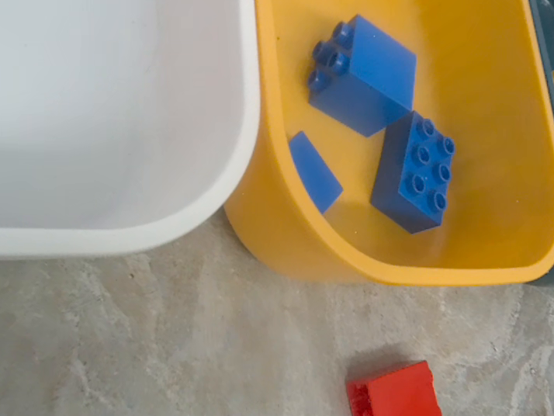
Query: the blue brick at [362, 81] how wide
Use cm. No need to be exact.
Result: 5
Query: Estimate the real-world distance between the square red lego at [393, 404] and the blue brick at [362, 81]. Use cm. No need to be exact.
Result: 13
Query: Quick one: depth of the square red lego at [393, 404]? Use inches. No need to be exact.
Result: 9
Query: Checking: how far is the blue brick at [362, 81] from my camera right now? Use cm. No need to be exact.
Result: 23
